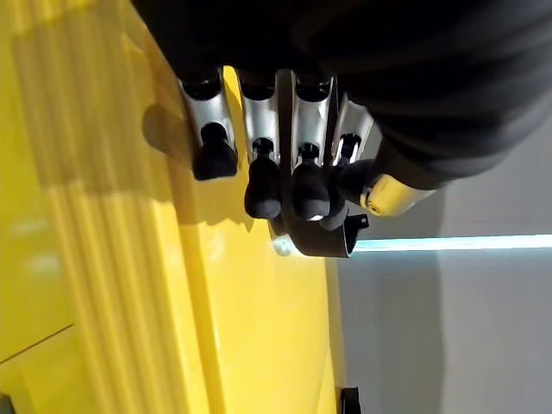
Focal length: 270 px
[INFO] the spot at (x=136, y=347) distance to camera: 0.098 m
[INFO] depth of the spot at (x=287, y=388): 0.195 m
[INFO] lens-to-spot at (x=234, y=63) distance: 0.077 m
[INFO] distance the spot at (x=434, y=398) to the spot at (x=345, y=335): 0.328 m
